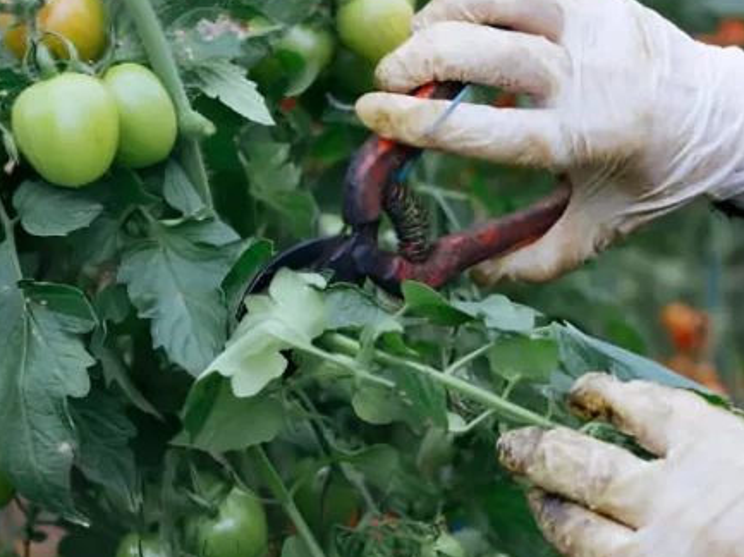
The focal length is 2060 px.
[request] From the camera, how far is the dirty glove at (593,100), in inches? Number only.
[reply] 38.1
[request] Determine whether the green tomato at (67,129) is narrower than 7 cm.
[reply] yep
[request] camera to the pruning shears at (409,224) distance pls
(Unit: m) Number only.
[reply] 0.899
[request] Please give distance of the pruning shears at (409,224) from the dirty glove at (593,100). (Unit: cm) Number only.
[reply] 12.5
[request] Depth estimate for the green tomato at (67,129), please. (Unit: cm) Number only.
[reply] 79.4
